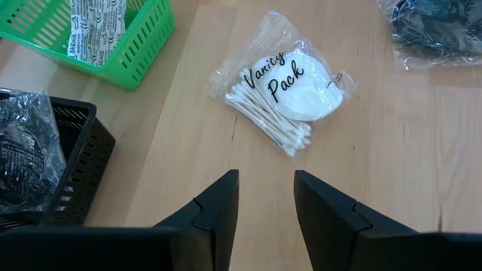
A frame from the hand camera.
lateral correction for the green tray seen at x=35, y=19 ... left
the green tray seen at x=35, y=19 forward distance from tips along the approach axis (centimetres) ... 18.5
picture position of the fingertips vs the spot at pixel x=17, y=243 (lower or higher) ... higher
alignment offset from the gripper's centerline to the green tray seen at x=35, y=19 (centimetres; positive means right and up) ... [-23.0, 8.6]
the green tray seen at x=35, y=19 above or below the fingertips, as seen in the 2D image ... above
